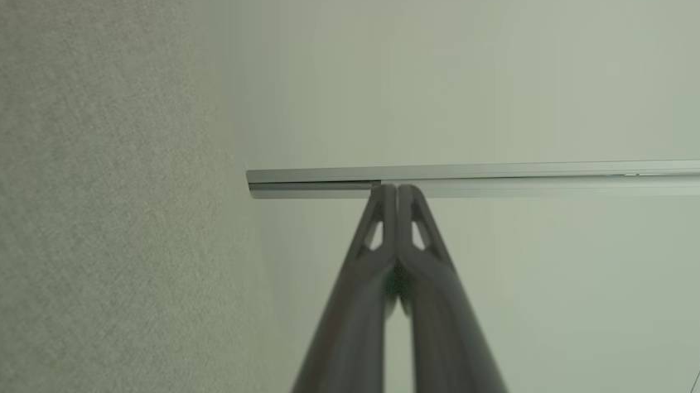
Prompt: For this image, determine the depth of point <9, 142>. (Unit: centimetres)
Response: Depth: 16.7 centimetres.

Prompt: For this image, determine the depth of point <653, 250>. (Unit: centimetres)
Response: Depth: 65.8 centimetres.

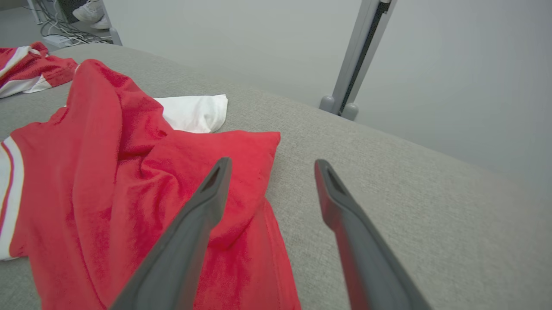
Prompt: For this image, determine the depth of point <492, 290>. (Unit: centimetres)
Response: Depth: 16.9 centimetres.

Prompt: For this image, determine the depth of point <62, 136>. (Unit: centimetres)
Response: Depth: 20.9 centimetres.

